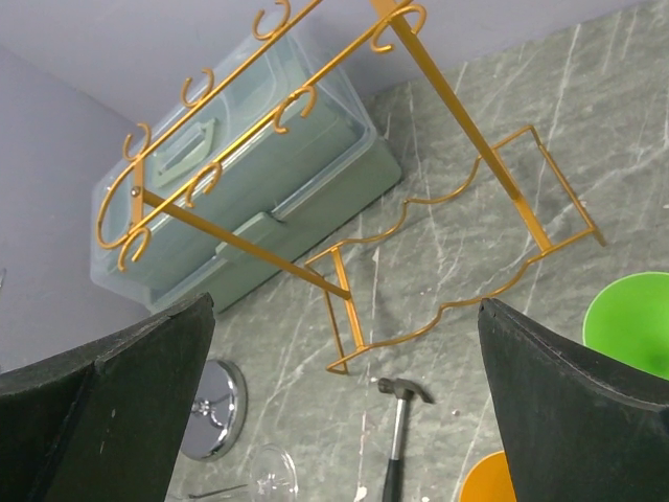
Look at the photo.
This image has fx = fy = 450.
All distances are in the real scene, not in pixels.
distance from point (14, 23) to point (216, 149) is roughly 453mm
Comparing how far point (140, 206) and point (562, 271) are from the camera, the farther is point (562, 271).
Seen from the camera, point (276, 354) lies at a depth of 665mm.
The distance between the lens and point (14, 23) is 717mm.
For point (216, 149) versus point (28, 96), the deeper object is point (28, 96).
The estimated distance from point (562, 271) to point (140, 206) is 411mm.
Looking through the camera, point (114, 310) is about 864mm away.
